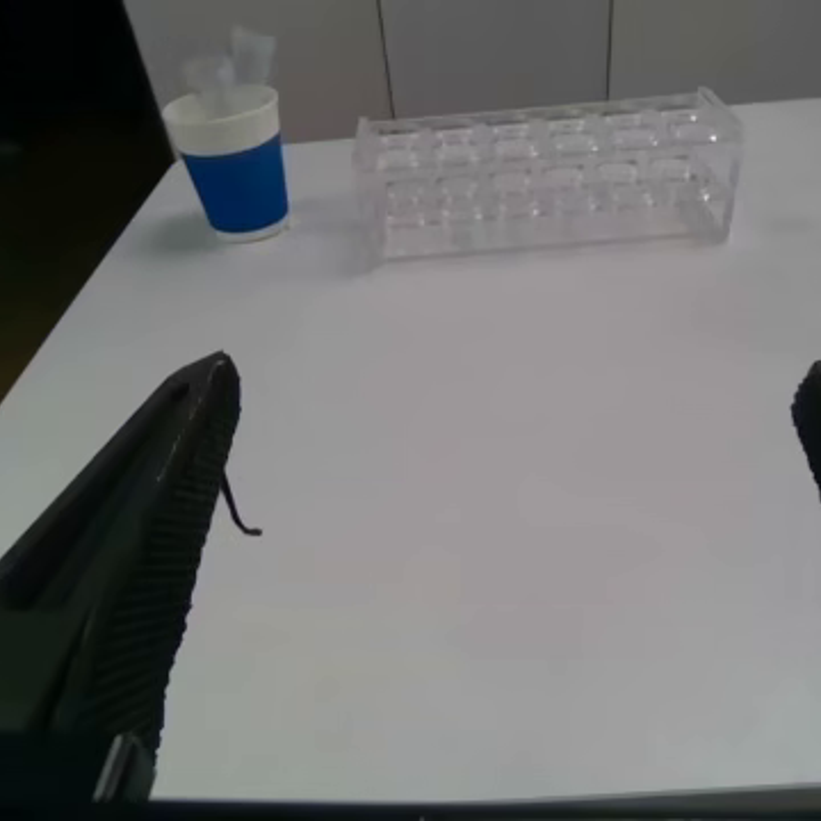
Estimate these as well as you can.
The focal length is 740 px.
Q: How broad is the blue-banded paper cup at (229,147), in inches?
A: My estimate is 2.5 inches.
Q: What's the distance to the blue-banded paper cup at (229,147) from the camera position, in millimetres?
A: The depth is 485 millimetres.
